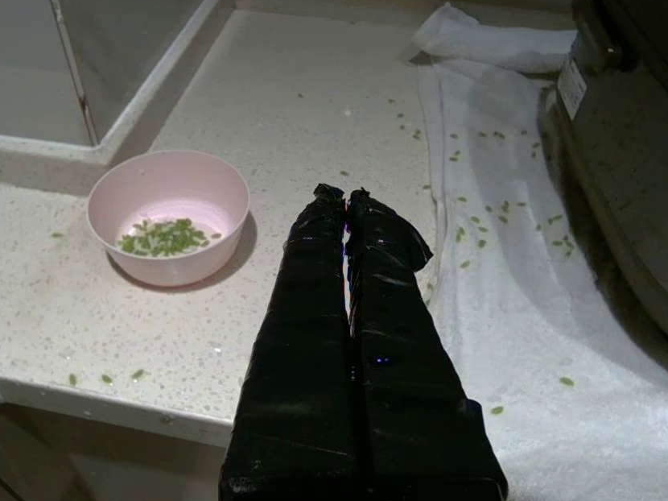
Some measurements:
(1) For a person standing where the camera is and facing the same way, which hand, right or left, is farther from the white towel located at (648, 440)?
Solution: left
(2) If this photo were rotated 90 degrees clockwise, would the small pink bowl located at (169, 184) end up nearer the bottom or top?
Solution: top
